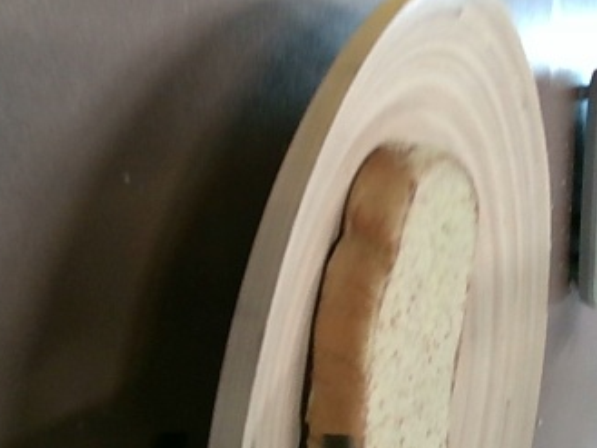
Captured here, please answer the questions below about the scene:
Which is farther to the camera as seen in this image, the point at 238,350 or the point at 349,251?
the point at 349,251

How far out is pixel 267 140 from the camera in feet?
0.71

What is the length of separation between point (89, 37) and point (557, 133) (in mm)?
522

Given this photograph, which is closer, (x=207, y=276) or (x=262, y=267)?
(x=262, y=267)

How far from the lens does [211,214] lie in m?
0.20

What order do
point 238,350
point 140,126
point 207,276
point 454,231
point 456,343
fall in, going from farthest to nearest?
point 456,343
point 454,231
point 207,276
point 140,126
point 238,350

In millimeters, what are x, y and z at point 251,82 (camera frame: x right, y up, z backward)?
(-14, 42, -208)

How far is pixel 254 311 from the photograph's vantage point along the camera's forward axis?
0.474 feet

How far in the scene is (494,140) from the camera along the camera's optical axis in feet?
1.06

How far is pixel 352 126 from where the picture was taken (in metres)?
0.20

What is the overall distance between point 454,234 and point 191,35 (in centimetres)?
12.3

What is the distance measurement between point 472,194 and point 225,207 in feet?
0.35

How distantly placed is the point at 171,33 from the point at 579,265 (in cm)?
65.4

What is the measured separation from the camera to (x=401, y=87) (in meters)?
0.23

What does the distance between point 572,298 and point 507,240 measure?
0.40 meters

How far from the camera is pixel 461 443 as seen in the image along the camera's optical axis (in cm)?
36.5

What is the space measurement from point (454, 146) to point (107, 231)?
172mm

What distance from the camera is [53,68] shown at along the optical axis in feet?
0.48

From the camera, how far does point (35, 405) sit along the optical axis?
0.489 feet

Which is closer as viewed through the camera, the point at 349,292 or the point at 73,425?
the point at 73,425

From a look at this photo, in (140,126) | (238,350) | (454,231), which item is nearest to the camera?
(238,350)

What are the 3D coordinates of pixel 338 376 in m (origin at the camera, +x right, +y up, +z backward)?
(0.012, -0.045, -0.206)

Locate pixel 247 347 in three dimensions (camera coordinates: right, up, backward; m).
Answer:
(-0.010, -0.025, -0.142)
